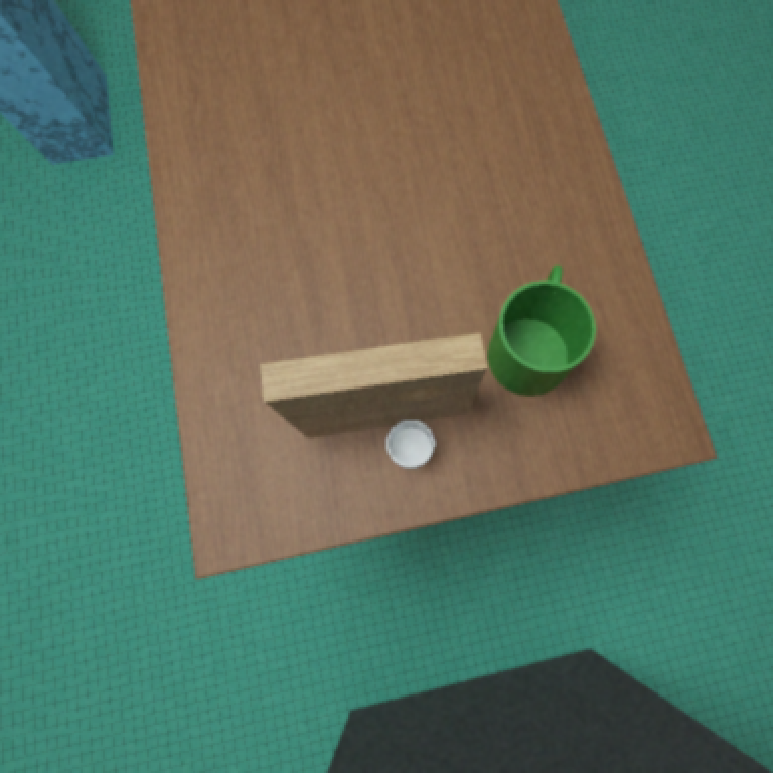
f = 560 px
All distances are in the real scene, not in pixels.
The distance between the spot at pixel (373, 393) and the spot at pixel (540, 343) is 23.6 cm.
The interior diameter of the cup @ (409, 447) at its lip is 4.3 cm.
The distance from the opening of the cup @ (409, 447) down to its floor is 3.1 cm.
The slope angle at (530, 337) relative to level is 0°.
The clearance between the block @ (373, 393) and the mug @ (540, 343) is 3.4 cm.
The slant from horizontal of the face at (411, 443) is 0°.
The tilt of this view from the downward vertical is 15°.
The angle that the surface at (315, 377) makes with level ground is 0°.
